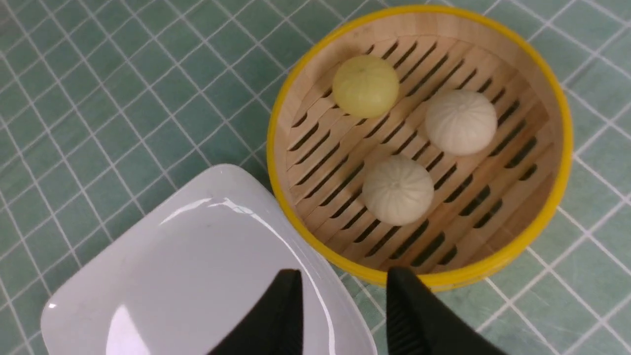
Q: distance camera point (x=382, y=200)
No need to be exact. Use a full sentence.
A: The camera sees point (x=382, y=200) at a depth of 0.33 m.
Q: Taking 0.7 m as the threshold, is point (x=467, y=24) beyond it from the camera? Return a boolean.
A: False
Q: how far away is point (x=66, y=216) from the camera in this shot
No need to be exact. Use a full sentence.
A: The distance between the lens and point (x=66, y=216) is 0.46 m.
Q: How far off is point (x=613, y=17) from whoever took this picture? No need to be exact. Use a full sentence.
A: The estimated depth of point (x=613, y=17) from the camera is 0.39 m.
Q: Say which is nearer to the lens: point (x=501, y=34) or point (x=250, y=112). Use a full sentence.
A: Comparing how far point (x=501, y=34) and point (x=250, y=112) are from the camera, the nearer is point (x=501, y=34).
